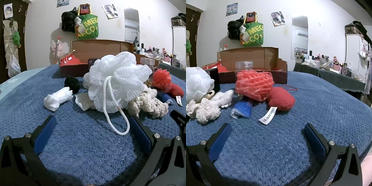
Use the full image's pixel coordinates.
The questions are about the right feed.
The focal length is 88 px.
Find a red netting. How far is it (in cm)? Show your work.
Location: (254, 84)
Edge pixels: (235, 82), (272, 88)
Size in pixels = √((272 − 235)² + (88 − 82)²) = 37 px
Actual size ≈ 6.4 cm
Distance from the camera = focal length × actual size ÷ size in pixels = 88 × 6.4 ÷ 37 = 15.2 cm
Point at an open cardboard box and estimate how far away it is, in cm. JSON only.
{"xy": [253, 57], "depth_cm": 46.5}
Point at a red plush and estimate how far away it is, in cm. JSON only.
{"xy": [281, 100], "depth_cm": 13.4}
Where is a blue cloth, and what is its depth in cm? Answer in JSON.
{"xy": [243, 110], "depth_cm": 12.5}
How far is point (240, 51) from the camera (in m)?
0.446
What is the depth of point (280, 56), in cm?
126.1
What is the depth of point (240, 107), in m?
0.128
